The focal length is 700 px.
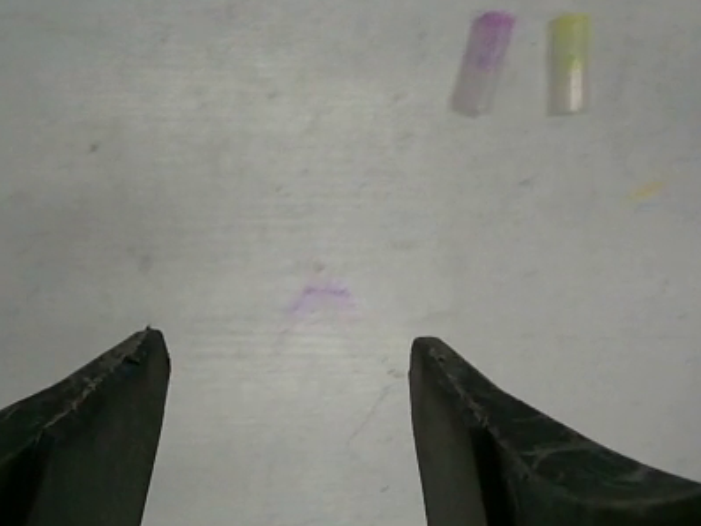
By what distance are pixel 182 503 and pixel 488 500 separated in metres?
0.219

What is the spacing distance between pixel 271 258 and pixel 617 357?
6.66 inches

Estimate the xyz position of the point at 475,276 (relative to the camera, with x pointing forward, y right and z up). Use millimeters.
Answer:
(296, 52, -6)

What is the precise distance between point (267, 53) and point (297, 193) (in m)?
0.053

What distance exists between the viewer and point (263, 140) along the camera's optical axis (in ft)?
0.856

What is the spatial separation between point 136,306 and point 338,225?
8.3cm

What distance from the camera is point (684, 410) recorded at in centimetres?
34.0

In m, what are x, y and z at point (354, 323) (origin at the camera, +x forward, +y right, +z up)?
(0.282, 0.001, -0.025)

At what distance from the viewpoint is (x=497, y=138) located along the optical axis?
291 mm

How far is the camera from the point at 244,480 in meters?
0.276

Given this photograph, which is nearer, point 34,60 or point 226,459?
point 34,60

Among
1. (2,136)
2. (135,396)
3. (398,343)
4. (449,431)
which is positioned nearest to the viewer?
(449,431)

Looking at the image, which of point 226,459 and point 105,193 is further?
point 226,459

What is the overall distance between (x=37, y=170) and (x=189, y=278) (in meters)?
0.066

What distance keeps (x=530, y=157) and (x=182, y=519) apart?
0.206 m

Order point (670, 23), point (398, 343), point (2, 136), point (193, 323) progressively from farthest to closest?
point (670, 23)
point (398, 343)
point (193, 323)
point (2, 136)

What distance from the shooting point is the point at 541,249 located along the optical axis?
30.4 cm

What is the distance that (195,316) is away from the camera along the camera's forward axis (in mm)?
261

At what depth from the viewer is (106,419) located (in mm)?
103

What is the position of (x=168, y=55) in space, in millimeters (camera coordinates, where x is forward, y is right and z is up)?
(246, -65, 75)

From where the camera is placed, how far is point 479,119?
0.287 meters

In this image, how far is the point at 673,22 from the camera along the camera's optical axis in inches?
12.20

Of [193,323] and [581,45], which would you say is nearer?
[193,323]
